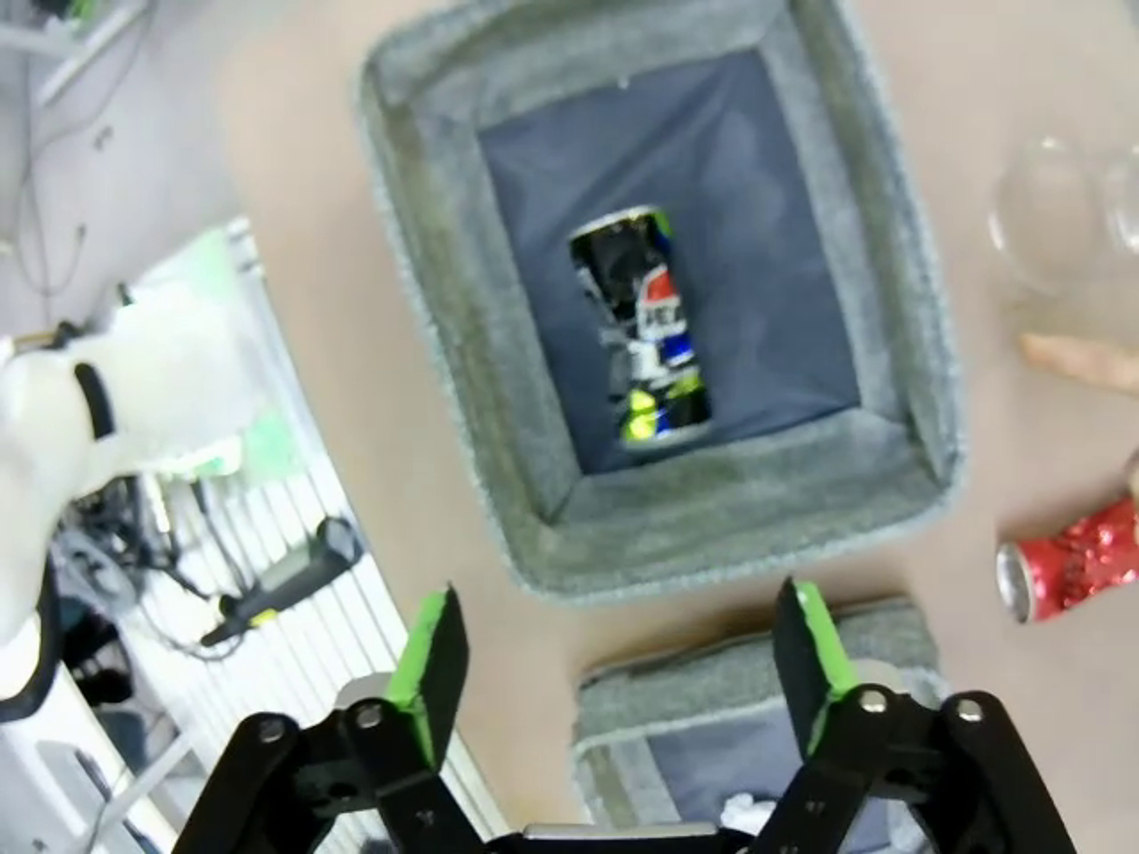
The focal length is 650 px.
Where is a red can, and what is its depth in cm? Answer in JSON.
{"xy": [1045, 577], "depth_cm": 29.3}
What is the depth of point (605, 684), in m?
0.383
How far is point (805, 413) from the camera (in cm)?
33.7
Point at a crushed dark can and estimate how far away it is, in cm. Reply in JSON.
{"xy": [623, 249], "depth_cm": 28.9}
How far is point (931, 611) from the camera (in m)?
0.359
